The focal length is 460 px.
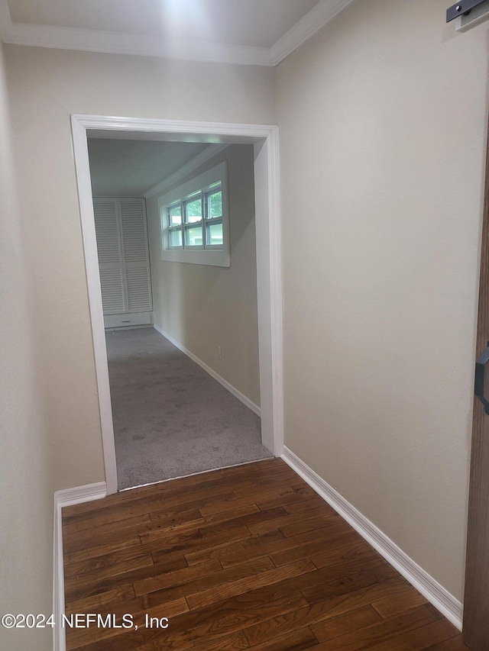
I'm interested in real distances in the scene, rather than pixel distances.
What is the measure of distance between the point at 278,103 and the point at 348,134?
779 mm

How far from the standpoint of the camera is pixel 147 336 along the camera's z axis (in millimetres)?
7363

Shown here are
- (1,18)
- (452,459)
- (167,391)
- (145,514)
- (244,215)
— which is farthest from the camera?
(167,391)

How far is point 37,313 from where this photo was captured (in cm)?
240

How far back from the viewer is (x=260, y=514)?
243cm

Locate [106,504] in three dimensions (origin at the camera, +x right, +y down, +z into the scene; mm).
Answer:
(-775, 1008, 2590)

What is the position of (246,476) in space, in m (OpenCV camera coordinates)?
(0.01, 0.93, 2.83)

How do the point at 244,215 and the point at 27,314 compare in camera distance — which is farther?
the point at 244,215

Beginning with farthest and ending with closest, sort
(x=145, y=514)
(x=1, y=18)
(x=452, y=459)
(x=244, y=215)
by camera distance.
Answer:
(x=244, y=215)
(x=145, y=514)
(x=1, y=18)
(x=452, y=459)

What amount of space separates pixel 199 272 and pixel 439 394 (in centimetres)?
378

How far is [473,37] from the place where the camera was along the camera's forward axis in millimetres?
1424

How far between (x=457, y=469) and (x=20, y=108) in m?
2.51

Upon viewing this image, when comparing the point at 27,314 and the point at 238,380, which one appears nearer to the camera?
the point at 27,314

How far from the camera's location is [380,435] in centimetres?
204

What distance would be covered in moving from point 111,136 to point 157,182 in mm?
4046

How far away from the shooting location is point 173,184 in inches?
235

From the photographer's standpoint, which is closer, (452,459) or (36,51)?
(452,459)

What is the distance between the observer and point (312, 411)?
8.63 ft

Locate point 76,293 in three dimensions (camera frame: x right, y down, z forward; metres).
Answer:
(-0.90, -0.17, 2.47)

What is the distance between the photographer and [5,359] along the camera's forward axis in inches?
42.8

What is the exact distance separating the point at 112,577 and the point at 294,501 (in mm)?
1009

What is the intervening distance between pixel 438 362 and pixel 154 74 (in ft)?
6.74

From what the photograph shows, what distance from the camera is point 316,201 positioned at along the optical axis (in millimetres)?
2385
